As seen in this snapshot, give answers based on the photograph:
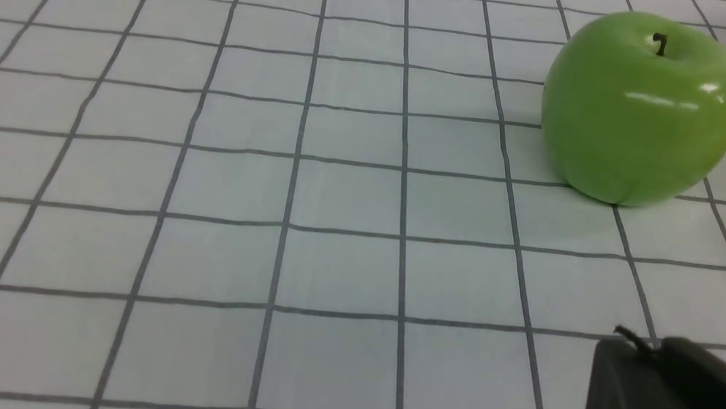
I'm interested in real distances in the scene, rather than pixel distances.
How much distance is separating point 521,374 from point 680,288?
89mm

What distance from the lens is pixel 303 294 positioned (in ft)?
0.837

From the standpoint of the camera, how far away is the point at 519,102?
35.5 centimetres

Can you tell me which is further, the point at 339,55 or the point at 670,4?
the point at 670,4

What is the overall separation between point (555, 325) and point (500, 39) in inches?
7.98

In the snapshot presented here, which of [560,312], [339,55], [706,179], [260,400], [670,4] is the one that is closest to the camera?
[260,400]

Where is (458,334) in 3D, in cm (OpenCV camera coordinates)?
(3.6, 5.0, 24.9)

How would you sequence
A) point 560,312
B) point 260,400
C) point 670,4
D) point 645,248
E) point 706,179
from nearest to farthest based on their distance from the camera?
point 260,400, point 560,312, point 645,248, point 706,179, point 670,4

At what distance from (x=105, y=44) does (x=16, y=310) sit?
0.551 ft

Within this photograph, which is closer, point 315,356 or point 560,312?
point 315,356

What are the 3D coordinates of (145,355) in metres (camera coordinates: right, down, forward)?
(-0.075, 0.052, 0.232)

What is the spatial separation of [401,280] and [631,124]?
11.2 centimetres

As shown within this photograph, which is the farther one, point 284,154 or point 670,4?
point 670,4

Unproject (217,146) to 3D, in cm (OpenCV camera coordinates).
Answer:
(-6.7, -2.7, 30.9)

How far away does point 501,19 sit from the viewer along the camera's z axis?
1.355 ft

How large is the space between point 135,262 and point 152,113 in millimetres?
90

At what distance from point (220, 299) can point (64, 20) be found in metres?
0.208

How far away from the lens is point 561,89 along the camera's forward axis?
28.3 centimetres

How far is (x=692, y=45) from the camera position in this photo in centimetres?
27.3

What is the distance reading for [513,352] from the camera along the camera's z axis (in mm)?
246

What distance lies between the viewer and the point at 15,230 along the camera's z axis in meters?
0.265

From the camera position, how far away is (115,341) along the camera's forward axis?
234mm

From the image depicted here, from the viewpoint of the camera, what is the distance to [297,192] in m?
0.293
